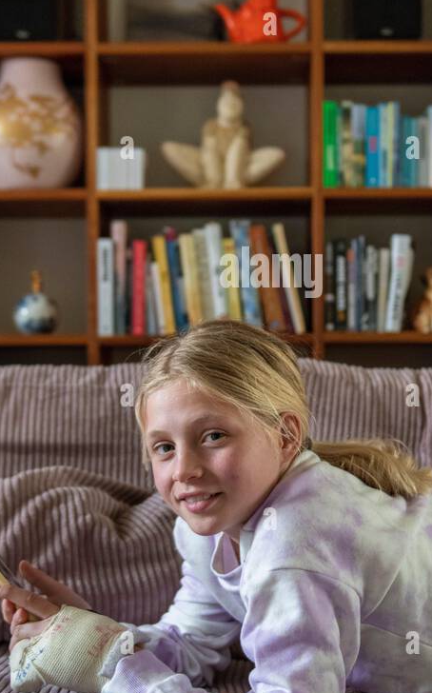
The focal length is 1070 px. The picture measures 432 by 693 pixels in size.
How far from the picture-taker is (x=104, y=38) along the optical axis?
292cm

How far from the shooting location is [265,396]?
108cm

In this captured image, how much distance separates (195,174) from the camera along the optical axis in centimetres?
277

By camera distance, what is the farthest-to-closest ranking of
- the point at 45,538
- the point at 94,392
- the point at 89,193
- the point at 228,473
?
the point at 89,193 → the point at 94,392 → the point at 45,538 → the point at 228,473

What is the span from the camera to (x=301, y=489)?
1.07 meters

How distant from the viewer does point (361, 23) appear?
2.67 m

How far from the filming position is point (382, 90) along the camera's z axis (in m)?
2.95

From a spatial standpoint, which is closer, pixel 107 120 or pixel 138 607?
pixel 138 607

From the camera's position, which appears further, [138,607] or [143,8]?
[143,8]

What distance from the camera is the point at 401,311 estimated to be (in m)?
2.70

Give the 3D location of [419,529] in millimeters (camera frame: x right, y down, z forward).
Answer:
(212, 191, 1111)

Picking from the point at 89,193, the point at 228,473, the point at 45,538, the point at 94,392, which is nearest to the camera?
the point at 228,473

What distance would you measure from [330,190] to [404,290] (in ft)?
1.06

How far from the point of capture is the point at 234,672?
1.29 metres

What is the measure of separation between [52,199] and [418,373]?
140 cm

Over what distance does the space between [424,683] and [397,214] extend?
1.98m

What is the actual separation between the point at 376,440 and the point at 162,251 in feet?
4.98

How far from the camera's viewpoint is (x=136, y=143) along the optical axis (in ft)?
9.82

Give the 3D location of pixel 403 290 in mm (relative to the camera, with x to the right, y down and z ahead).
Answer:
(479, -142, 2701)

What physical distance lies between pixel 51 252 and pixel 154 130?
0.45m

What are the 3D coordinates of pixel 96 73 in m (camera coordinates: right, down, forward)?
(-0.30, -0.69, 2.69)

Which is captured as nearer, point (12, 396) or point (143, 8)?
point (12, 396)

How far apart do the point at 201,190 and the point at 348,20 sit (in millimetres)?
614
